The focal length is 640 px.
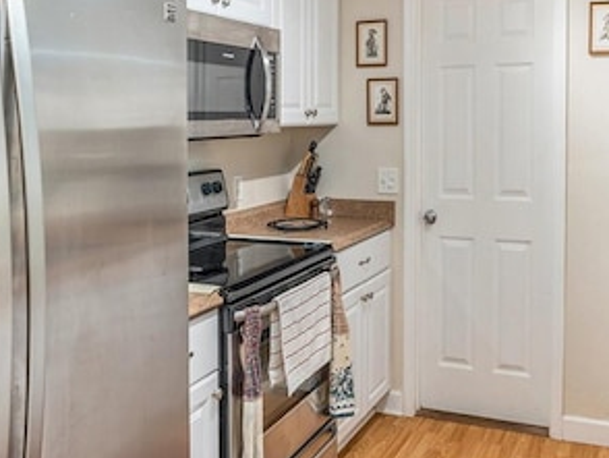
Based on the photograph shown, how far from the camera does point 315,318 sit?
2352 millimetres

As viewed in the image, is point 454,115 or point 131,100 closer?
point 131,100

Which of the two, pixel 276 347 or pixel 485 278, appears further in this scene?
pixel 485 278

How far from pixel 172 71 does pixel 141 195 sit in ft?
1.04

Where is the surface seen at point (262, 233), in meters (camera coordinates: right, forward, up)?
(-0.18, 2.95, 0.00)

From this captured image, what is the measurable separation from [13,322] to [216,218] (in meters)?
1.26

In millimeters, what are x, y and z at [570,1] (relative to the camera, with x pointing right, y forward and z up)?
(1203, 2650, 1024)

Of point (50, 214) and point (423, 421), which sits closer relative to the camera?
point (50, 214)

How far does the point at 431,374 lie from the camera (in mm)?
3256

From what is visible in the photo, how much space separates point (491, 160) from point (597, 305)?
0.80 meters

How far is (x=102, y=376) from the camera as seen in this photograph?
59.8 inches

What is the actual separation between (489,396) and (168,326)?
198 cm

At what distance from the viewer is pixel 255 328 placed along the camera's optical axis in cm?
204

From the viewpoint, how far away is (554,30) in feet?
8.86

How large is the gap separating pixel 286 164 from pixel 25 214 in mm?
2150

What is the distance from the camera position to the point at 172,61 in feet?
5.24

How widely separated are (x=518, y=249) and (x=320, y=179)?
1.07m

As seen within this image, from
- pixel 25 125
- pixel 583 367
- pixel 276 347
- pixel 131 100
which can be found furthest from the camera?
pixel 583 367

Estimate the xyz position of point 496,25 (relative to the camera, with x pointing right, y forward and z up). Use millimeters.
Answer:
(907, 2834, 957)

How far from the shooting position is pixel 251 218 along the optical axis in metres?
3.11

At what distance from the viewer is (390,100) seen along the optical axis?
3.12 m

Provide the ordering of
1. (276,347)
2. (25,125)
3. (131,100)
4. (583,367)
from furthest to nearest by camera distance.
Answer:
1. (583,367)
2. (276,347)
3. (131,100)
4. (25,125)

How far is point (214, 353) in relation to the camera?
1991 millimetres
